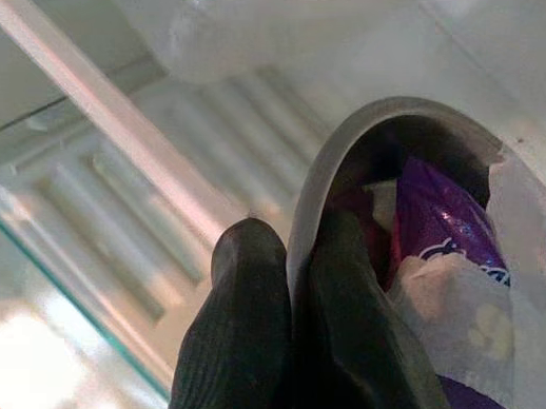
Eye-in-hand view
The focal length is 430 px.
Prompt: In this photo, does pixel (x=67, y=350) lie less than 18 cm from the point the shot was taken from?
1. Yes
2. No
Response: 2

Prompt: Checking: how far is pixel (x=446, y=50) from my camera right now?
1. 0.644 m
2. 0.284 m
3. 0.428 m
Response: 2

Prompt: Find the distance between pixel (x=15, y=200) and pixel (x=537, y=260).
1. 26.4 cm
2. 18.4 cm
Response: 1

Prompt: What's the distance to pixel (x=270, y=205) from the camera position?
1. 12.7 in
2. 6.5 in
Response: 1

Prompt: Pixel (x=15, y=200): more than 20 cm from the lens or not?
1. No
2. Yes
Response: 2

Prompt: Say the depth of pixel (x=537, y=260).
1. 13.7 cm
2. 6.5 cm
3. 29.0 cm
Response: 1

